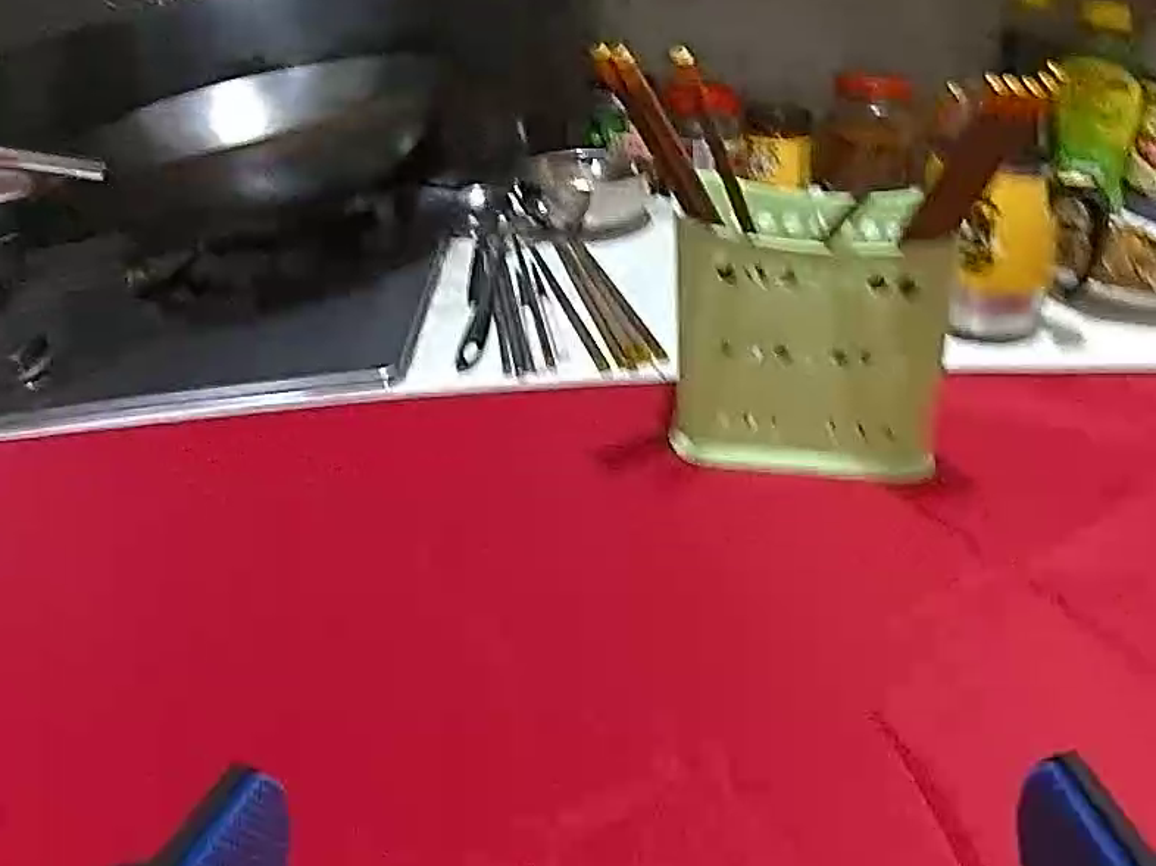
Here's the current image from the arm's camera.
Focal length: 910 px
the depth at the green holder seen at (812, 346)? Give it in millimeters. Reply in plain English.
The green holder seen at (812, 346) lies at roughly 432 mm from the camera.

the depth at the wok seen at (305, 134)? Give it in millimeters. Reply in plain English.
The wok seen at (305, 134) lies at roughly 535 mm from the camera.

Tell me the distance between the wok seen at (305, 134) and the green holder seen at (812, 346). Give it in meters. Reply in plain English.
Taking depth into account, the wok seen at (305, 134) and the green holder seen at (812, 346) are 0.369 m apart.

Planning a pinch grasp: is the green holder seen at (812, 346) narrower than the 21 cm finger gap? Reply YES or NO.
YES.

